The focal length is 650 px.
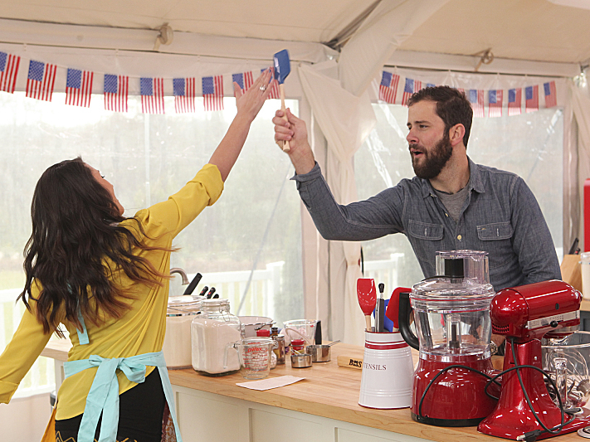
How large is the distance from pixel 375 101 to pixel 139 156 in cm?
183

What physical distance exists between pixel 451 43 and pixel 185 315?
11.2 feet

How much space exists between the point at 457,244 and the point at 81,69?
2.48 m

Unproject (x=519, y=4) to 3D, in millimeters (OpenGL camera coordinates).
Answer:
(1537, 1487, -4467)

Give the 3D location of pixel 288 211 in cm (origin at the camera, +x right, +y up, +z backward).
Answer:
(-5, 6, -450)

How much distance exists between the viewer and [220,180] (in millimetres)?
1860

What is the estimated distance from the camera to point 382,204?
8.06 ft

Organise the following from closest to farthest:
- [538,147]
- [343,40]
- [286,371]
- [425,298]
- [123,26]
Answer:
[425,298] → [286,371] → [123,26] → [343,40] → [538,147]

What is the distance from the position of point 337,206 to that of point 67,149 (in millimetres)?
2062

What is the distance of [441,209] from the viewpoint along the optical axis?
7.64ft

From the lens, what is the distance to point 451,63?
5099 millimetres

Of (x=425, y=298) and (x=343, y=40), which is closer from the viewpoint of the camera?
(x=425, y=298)

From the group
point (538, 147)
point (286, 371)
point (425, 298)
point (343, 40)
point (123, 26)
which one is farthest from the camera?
point (538, 147)

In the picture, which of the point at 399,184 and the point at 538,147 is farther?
the point at 538,147

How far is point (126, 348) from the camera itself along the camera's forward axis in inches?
66.2

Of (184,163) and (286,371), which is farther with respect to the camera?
(184,163)

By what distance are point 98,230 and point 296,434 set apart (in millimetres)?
861

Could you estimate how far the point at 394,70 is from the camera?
4860 mm

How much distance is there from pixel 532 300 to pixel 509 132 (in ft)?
14.3

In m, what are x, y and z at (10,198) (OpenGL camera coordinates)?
(-1.60, 0.13, -3.61)

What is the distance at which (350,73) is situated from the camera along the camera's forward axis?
14.4ft

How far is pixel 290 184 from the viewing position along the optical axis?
4484 mm

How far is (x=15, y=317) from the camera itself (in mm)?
3647
